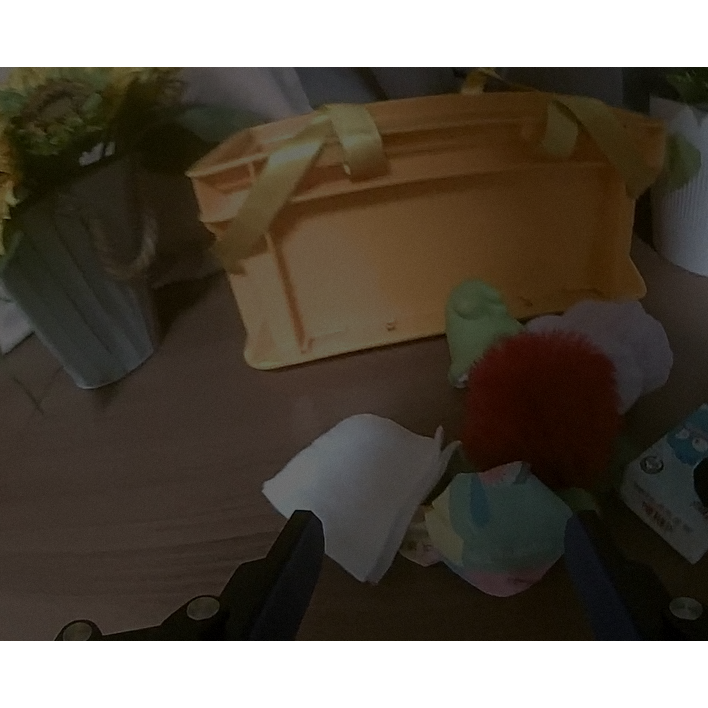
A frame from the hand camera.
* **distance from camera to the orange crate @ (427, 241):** 0.27 m
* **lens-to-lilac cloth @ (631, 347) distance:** 0.19 m
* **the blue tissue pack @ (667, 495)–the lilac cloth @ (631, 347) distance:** 0.07 m
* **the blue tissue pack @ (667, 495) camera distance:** 0.15 m
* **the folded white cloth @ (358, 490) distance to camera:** 0.21 m
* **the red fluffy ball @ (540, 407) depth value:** 0.17 m
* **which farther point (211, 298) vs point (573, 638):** point (211, 298)
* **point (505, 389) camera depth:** 0.18 m
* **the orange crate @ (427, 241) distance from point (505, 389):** 0.12 m
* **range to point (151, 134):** 0.35 m
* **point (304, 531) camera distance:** 0.10 m
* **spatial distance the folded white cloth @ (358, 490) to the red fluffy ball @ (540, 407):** 0.09 m
